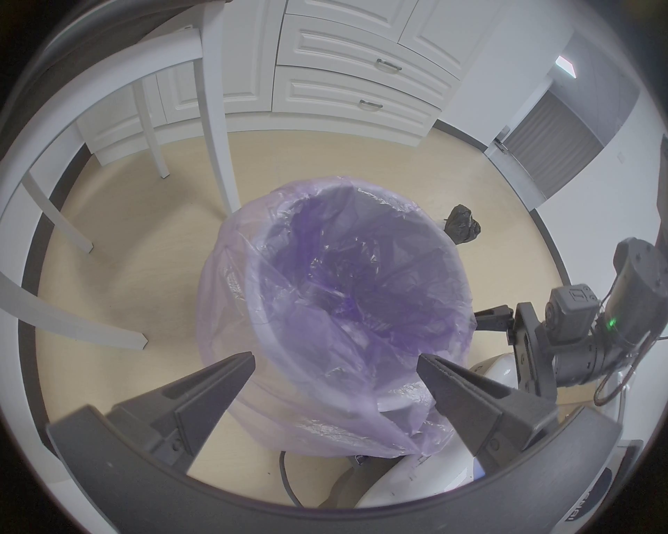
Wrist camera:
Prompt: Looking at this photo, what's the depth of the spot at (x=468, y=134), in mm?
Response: I'd say 1362 mm.

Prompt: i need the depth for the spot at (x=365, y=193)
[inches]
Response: The spot at (x=365, y=193) sits about 7.5 in away.

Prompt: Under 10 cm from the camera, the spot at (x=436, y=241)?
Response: no

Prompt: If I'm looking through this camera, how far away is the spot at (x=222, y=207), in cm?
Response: Its depth is about 41.0 cm.

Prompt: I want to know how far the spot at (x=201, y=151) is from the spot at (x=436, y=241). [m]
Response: Close to 0.752 m.

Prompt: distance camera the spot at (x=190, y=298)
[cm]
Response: About 30.6 cm from the camera.

